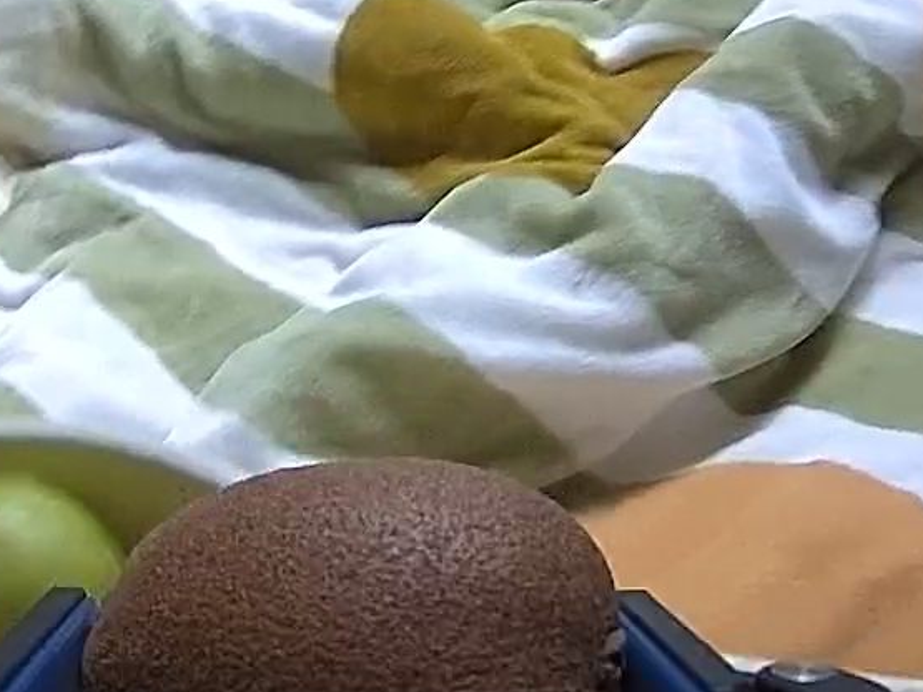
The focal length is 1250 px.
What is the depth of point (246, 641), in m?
0.11
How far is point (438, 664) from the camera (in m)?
0.11
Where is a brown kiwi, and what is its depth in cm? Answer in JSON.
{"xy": [355, 666], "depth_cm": 11.0}
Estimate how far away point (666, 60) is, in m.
0.65
